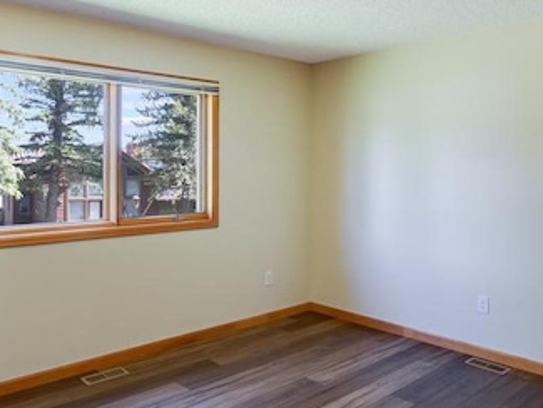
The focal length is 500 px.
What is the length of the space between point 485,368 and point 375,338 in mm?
861

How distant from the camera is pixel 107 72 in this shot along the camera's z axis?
3316mm

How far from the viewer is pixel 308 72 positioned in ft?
14.9

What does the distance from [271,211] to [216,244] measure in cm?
63

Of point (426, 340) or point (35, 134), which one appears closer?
point (35, 134)

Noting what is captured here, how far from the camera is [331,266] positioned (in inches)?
178

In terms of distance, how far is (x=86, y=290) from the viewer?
330 cm

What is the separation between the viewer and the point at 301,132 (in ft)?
14.9

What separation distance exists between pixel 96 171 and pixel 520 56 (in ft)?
9.63

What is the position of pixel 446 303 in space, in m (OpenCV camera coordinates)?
(1.31, 0.74, 3.72)

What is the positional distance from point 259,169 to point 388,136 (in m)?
1.10

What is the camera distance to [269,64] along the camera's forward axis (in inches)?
167

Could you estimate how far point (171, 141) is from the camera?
12.6ft

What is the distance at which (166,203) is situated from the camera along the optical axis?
3.82 meters

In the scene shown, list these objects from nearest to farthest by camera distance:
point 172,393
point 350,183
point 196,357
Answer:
point 172,393, point 196,357, point 350,183

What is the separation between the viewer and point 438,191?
147 inches

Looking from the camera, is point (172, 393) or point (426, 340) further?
point (426, 340)

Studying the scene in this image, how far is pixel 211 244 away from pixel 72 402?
1.49 metres

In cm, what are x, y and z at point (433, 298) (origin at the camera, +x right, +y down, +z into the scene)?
(123, 71, 381)

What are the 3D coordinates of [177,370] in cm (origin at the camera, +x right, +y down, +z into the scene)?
(-60, 108, 331)

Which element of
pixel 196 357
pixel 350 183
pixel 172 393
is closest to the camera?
pixel 172 393

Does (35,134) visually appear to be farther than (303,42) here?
No

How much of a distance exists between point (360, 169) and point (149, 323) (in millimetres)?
2076
